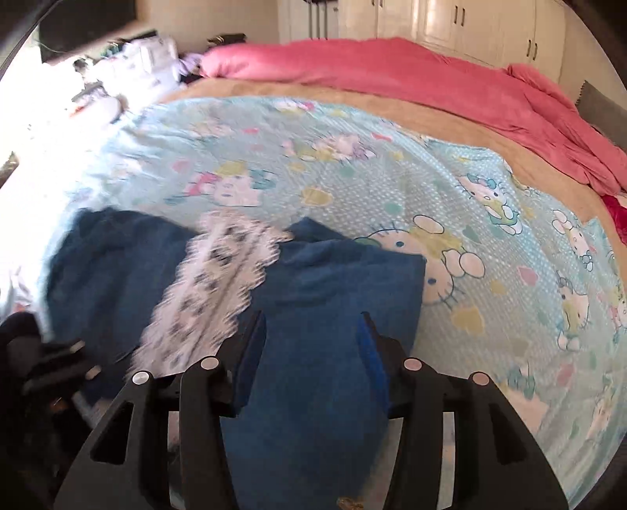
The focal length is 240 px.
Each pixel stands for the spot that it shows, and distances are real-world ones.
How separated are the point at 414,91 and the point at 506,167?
0.358 meters

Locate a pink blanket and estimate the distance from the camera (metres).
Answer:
(411,74), 0.450 metres

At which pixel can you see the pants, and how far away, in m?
[321,321], 0.155 m

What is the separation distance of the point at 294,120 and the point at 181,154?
19.9 centimetres

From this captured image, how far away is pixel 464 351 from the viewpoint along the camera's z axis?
0.141 metres

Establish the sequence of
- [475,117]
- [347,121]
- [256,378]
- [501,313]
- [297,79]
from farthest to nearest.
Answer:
[297,79] > [475,117] > [347,121] > [501,313] > [256,378]

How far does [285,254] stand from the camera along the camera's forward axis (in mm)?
171

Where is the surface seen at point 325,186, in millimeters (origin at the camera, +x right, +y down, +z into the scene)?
(15, -80, 257)

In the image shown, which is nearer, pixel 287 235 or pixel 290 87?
pixel 287 235

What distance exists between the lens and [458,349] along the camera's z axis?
0.143 meters

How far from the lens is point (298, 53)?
508 mm

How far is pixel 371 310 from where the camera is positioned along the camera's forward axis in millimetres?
157

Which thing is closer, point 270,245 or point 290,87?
point 270,245

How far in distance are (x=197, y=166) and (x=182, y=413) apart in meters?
0.322

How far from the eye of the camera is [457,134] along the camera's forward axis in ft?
1.235

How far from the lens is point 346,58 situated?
19.05 inches

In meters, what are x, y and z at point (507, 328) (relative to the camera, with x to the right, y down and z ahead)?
(0.169, 0.060, 0.148)

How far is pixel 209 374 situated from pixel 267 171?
0.254 metres

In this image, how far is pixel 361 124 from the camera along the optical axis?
1.148 feet
